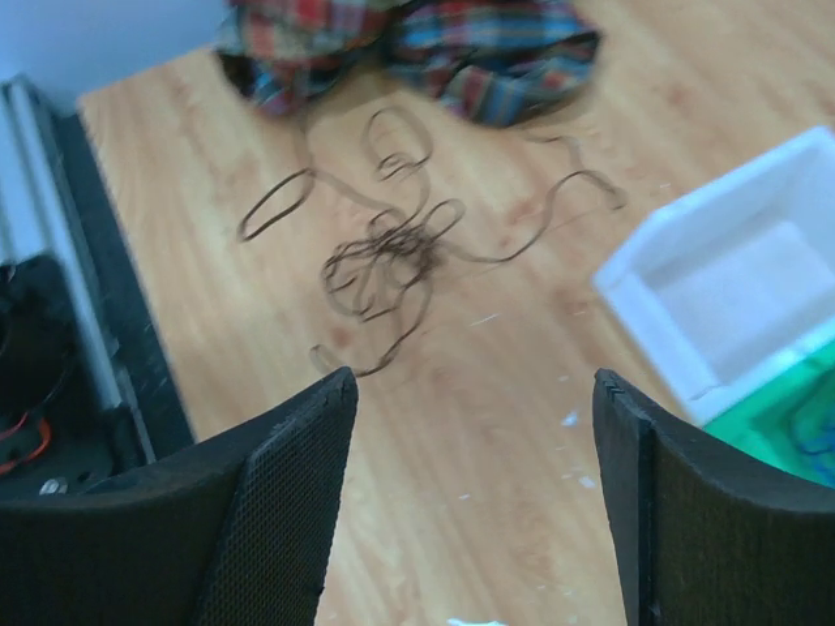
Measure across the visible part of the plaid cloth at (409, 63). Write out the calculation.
Real size ~ 30.5 cm
Edge pixels: (222, 63), (592, 63)
Size in pixels = 592 - 222 = 370 px
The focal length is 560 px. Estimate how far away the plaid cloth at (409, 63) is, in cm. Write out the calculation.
Distance from the camera = focal length * real size / size in pixels = 560 * 30.5 / 370 = 46.2 cm
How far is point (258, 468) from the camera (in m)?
0.09
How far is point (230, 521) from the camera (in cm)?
7.8
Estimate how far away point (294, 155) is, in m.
0.47
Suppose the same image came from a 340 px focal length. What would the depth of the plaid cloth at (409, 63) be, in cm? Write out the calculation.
Distance from the camera = focal length * real size / size in pixels = 340 * 30.5 / 370 = 28.0 cm
